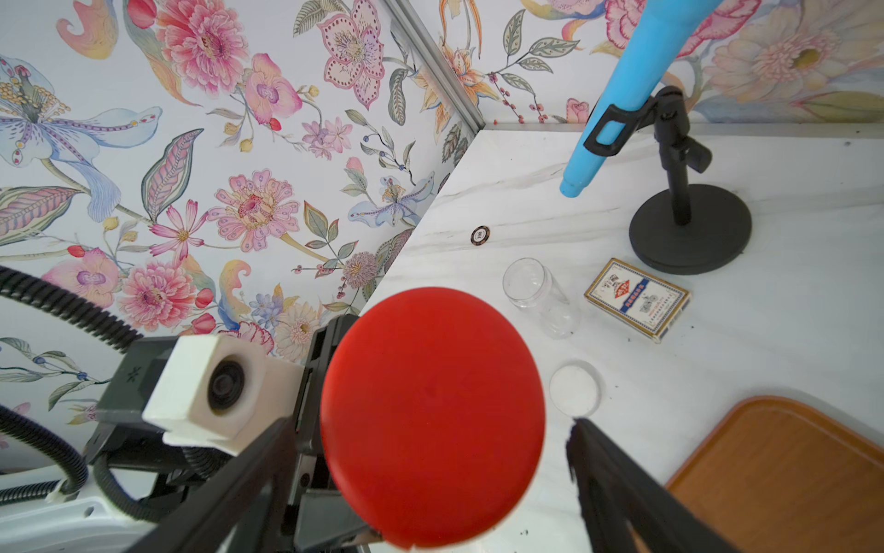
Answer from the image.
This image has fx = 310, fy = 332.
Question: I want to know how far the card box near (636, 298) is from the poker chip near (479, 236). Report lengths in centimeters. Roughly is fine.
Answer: About 29 cm

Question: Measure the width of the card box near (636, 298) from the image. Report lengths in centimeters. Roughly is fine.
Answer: About 6 cm

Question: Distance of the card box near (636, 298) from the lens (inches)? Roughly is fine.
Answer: About 14 in

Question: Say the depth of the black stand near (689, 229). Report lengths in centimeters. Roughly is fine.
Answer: About 36 cm

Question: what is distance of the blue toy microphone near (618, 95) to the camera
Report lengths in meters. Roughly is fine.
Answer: About 0.25 m

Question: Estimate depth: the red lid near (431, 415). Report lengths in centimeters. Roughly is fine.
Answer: About 8 cm

